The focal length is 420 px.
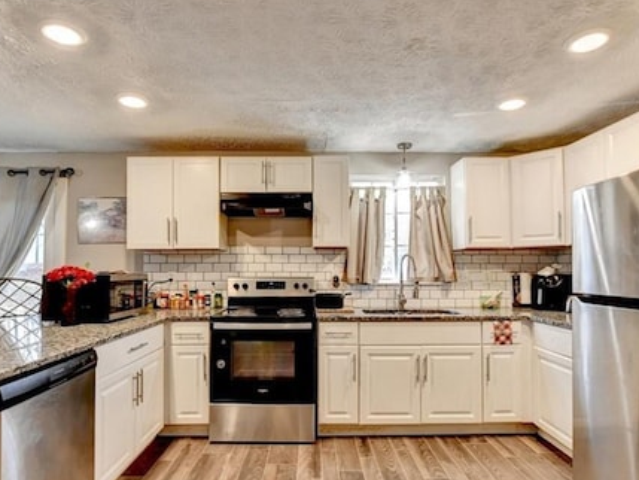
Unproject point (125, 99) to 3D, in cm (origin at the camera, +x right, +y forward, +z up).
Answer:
(-112, 252, 81)

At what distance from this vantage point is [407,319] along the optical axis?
292cm

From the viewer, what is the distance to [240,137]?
3228 millimetres

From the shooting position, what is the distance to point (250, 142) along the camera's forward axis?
3341mm

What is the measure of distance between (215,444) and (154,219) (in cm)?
175

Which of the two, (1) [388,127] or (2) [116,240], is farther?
(2) [116,240]

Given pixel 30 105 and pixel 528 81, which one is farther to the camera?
pixel 30 105

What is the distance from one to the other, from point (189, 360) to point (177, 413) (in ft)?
1.25

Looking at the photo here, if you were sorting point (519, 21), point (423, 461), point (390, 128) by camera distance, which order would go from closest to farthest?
point (519, 21), point (423, 461), point (390, 128)

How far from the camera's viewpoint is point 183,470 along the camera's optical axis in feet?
8.07

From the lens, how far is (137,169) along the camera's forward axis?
3.39 meters

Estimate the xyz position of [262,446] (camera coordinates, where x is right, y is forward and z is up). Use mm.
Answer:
(-382, 2795, -1408)

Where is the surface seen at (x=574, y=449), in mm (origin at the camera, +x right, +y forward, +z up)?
(1263, 1974, -1038)

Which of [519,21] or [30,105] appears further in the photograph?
[30,105]

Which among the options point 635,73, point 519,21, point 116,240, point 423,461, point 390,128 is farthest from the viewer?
point 116,240

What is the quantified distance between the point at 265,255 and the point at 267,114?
1289mm

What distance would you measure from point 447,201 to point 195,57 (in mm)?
2362

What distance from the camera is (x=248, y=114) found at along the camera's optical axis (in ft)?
8.94

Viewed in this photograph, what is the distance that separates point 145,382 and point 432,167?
276 cm

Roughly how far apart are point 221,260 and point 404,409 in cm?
191

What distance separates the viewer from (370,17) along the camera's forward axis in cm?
167

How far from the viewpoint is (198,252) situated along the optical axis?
3.60 meters

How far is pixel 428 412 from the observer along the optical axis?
2.88 meters
